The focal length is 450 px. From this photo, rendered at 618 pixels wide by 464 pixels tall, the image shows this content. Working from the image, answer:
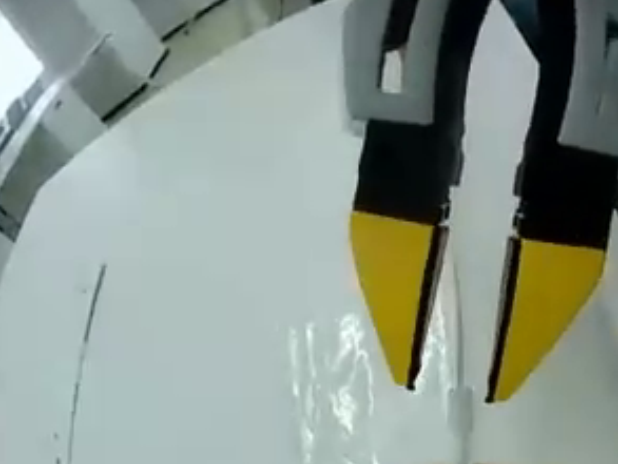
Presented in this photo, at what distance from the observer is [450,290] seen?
279 mm

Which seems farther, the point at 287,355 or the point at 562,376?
the point at 287,355

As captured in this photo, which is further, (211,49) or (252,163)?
(211,49)

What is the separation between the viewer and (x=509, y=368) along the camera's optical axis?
10.4cm

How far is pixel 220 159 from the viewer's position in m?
0.550

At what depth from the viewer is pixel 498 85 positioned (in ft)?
1.206

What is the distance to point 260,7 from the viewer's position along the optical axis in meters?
2.831

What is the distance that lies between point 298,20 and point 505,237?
60.5 centimetres

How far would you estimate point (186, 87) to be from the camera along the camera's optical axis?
810mm

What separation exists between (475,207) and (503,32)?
9.60 inches

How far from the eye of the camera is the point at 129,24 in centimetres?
374.9

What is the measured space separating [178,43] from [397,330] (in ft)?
16.137

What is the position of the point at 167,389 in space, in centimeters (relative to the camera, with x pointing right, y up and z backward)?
(-13.7, -13.5, -37.7)

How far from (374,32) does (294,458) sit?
262 millimetres

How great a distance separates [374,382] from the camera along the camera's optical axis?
27.2 centimetres

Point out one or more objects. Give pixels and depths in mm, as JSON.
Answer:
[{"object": "white desk", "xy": [195, 387], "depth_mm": 359}, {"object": "zip bag", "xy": [336, 403], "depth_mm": 278}]

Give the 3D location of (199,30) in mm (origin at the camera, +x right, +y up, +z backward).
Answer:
(-1253, 2008, -4180)

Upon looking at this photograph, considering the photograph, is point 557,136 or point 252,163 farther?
point 252,163
